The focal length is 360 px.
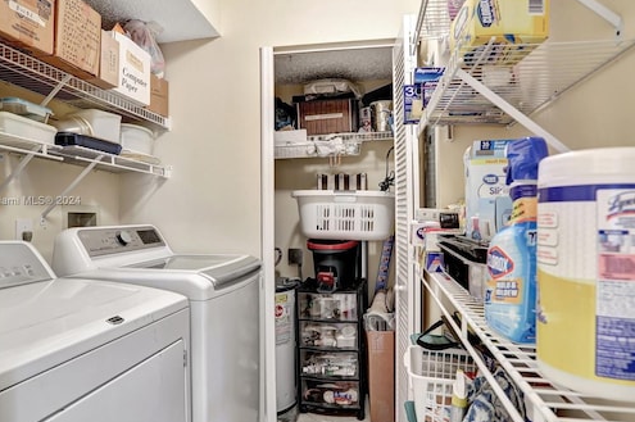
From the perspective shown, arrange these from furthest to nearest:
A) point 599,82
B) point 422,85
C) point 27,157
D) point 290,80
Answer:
point 290,80 > point 27,157 > point 422,85 > point 599,82

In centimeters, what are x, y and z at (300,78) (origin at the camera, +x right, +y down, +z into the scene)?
(-13, -102, 278)

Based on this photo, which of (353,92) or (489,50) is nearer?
(489,50)

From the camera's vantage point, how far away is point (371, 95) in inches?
101

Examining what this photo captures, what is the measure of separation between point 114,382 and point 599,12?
4.46 feet

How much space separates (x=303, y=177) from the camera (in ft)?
9.43

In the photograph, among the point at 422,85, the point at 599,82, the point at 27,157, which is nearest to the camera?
the point at 599,82

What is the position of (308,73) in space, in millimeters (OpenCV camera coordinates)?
(-64, -1023, 2673)

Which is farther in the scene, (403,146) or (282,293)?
(282,293)

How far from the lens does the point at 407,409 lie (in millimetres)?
1266

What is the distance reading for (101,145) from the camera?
1.64m

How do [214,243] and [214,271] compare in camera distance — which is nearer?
[214,271]

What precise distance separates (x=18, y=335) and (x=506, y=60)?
126cm

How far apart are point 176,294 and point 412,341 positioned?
0.94m

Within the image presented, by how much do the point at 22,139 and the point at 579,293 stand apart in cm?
169

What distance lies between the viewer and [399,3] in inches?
80.1

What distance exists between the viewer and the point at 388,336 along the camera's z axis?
2291mm

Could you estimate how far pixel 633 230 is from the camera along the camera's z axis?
0.34 metres

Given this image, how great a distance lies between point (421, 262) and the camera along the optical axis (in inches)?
53.3

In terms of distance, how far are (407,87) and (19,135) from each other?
1.43 m

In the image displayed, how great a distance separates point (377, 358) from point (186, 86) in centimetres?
207

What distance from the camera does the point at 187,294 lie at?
142cm

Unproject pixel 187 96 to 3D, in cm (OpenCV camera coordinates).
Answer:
(-80, -71, 226)
